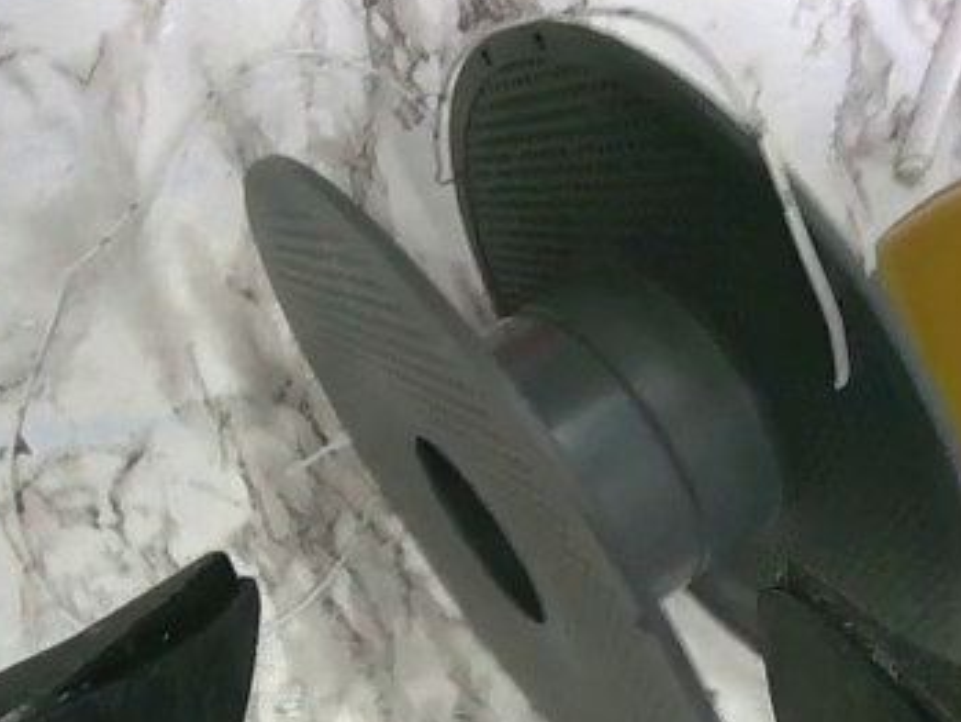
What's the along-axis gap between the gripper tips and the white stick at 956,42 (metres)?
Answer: Approximately 0.323 metres.
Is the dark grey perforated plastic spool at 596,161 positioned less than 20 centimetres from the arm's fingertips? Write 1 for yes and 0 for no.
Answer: 1
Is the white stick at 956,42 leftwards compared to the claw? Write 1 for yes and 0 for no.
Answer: 0
